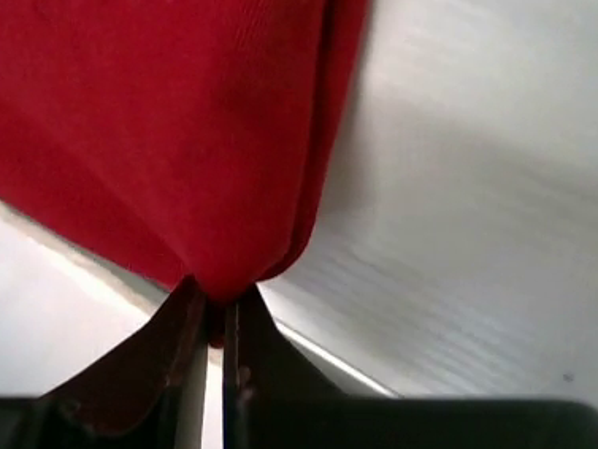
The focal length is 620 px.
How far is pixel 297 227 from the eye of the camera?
0.145 metres

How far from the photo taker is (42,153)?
0.641ft

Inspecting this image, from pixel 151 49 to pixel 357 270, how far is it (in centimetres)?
7.2

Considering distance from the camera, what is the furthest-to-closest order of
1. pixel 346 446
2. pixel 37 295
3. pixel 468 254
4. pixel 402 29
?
pixel 37 295 > pixel 468 254 > pixel 402 29 > pixel 346 446

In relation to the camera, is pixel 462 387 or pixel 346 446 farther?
pixel 462 387

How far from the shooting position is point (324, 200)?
14.7 centimetres

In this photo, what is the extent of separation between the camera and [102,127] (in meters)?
0.163

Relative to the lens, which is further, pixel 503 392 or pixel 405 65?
pixel 503 392

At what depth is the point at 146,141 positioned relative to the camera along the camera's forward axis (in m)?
0.154

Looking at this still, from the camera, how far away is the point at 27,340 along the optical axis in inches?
14.16

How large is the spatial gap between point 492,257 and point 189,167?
7.0 cm

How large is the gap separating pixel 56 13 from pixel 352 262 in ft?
0.318

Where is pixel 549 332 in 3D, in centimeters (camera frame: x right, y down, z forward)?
(5.1, 2.2, 13.2)

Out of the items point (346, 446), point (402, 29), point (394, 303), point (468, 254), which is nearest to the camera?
point (346, 446)

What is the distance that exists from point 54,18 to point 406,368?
128 mm

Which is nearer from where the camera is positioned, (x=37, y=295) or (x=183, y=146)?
(x=183, y=146)

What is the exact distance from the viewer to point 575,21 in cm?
9.4

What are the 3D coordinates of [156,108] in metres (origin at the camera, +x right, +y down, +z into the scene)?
(-0.034, -0.028, 0.146)

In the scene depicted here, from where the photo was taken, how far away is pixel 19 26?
6.39 inches

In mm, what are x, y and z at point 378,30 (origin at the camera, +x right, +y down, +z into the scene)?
(14, -35, 113)

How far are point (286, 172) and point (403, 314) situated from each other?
48 mm

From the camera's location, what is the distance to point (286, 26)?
117 millimetres

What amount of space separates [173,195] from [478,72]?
7.9 centimetres
